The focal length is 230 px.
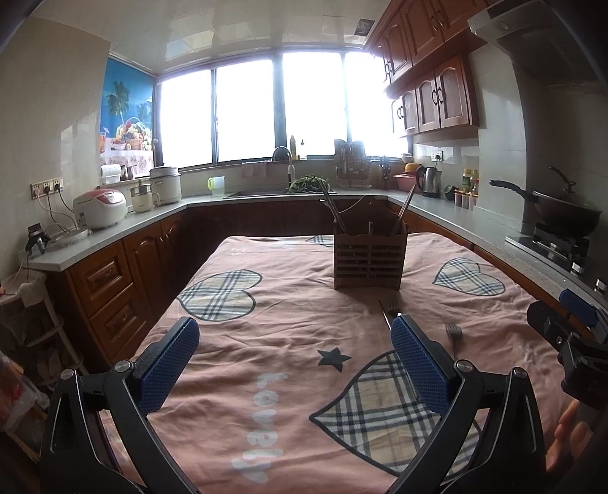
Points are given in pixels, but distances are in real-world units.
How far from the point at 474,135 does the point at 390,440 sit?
1.556 m

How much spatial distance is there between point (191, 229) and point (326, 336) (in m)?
1.544

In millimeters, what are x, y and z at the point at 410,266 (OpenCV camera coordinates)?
(297, 44, 540)

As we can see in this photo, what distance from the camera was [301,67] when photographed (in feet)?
6.019

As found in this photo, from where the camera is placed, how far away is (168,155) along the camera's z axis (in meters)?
2.155

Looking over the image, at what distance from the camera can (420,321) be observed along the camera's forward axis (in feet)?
1.115

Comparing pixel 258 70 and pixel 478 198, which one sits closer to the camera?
pixel 478 198

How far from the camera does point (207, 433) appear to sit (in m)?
0.177

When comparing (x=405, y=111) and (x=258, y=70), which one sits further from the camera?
(x=258, y=70)

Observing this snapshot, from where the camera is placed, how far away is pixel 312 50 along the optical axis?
1.713m

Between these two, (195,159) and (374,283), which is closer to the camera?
(374,283)

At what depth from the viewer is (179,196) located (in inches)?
67.46

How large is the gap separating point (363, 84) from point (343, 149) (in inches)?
35.87

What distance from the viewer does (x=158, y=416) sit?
185 millimetres

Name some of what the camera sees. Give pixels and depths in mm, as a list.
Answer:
- forks [454,333]: 285 mm

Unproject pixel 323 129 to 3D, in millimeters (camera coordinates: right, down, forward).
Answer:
(302, -1161, 2043)

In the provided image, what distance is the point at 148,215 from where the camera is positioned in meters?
1.241

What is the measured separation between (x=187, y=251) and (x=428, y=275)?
1.557m
